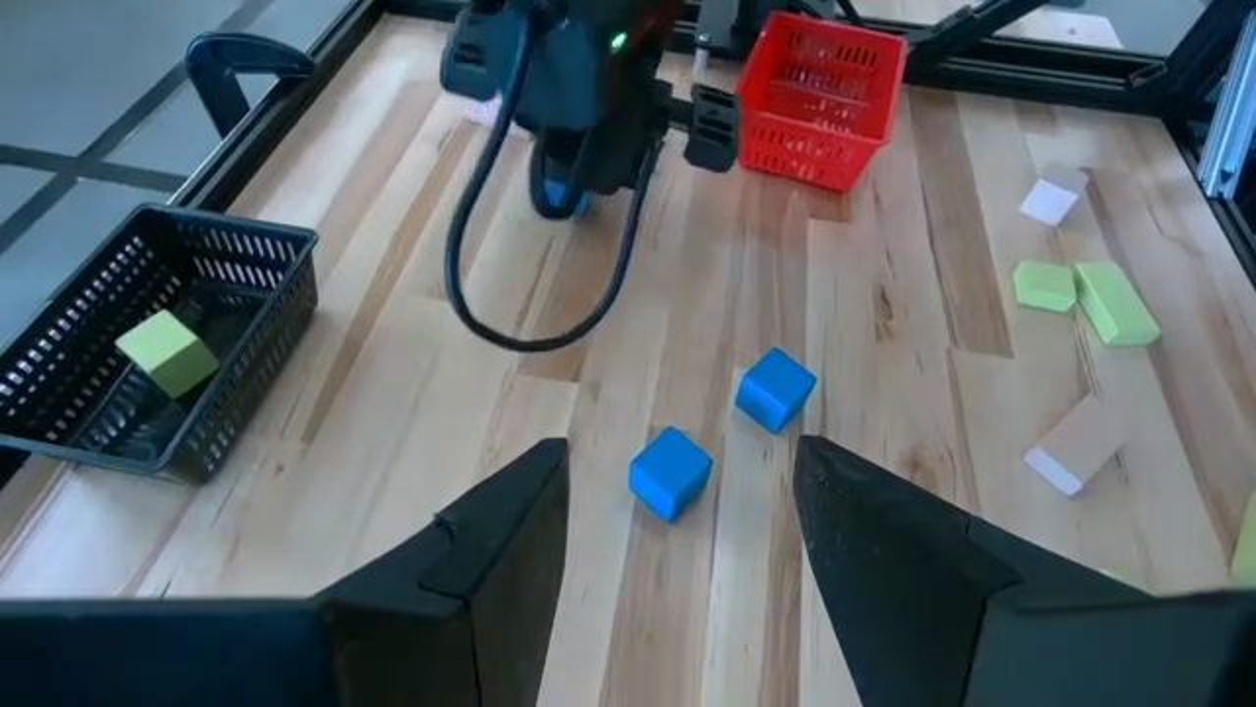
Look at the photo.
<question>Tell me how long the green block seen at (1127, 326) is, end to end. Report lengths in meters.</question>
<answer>0.063 metres</answer>
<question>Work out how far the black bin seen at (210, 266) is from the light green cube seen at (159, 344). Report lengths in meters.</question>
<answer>0.073 metres</answer>
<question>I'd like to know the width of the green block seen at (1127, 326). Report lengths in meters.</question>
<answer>0.037 metres</answer>
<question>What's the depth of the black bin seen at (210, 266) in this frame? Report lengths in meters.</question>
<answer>0.395 metres</answer>
